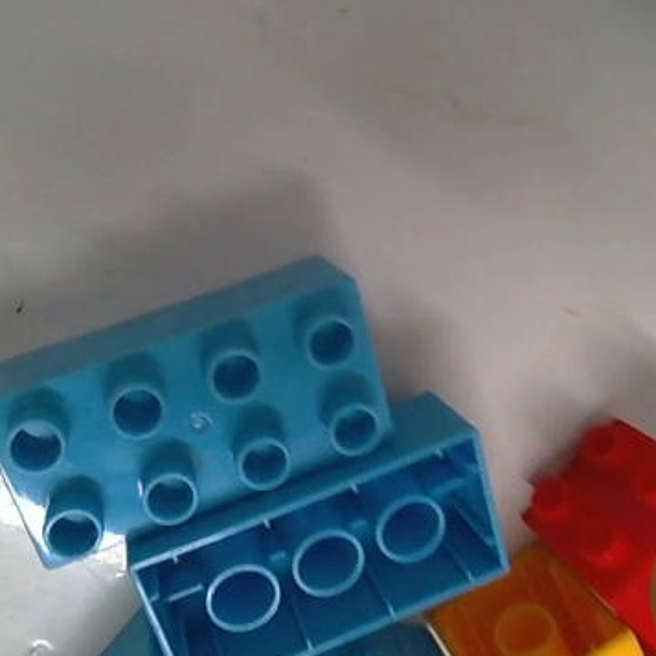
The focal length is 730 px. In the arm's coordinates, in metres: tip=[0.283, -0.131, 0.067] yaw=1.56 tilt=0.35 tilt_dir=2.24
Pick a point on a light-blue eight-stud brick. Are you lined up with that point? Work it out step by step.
Light-blue eight-stud brick: at (195, 419)
Going straight down, the gripper lands at: (244, 476)
Gap right in the image ≈ -0.007 m
Gap up in the image ≈ 0.010 m
Image right, in the arm's axes = (cos(yaw), sin(yaw)) = (cos(1.56), sin(1.56)) = (0.011, 1.000)
Image up, in the arm's axes = (-sin(yaw), cos(yaw)) = (-1.000, 0.011)
Move = gap right × image right + gap up × image up = -0.007 × (0.011, 1.000) + 0.010 × (-1.000, 0.011) = (-0.010, -0.007) m
New position = tip + move = (0.283, -0.131) + (-0.010, -0.007) = (0.273, -0.138) m
Distance to move = √((-0.010)² + (-0.007)²) = 0.012 m
Lined up (within 0.02 m)? 0.012 < 0.02, so yes
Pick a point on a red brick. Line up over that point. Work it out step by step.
Red brick: at (636, 502)
Going straight down, the gripper lands at: (244, 476)
Gap right in the image ≈ 0.077 m
Gap up in the image ≈ -0.017 m
Image right, in the arm's axes = (cos(yaw), sin(yaw)) = (cos(1.56), sin(1.56)) = (0.011, 1.000)
Image up, in the arm's axes = (-sin(yaw), cos(yaw)) = (-1.000, 0.011)
Move = gap right × image right + gap up × image up = 0.077 × (0.011, 1.000) + (-0.017) × (-1.000, 0.011) = (0.018, 0.077) m
New position = tip + move = (0.283, -0.131) + (0.018, 0.077) = (0.301, -0.054) m
Distance to move = √(0.018² + 0.077²) = 0.079 m
Already lined up (within 0.02 m)? 0.079 ≥ 0.02, so no
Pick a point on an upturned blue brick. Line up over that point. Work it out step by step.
Upturned blue brick: at (324, 548)
Going straight down, the gripper lands at: (244, 476)
Gap right in the image ≈ 0.015 m
Gap up in the image ≈ -0.019 m
Image right, in the arm's axes = (cos(yaw), sin(yaw)) = (cos(1.56), sin(1.56)) = (0.011, 1.000)
Image up, in the arm's axes = (-sin(yaw), cos(yaw)) = (-1.000, 0.011)
Move = gap right × image right + gap up × image up = 0.015 × (0.011, 1.000) + (-0.019) × (-1.000, 0.011) = (0.019, 0.015) m
New position = tip + move = (0.283, -0.131) + (0.019, 0.015) = (0.302, -0.116) m
Distance to move = √(0.019² + 0.015²) = 0.024 m
Already lined up (within 0.02 m)? 0.024 ≥ 0.02, so no
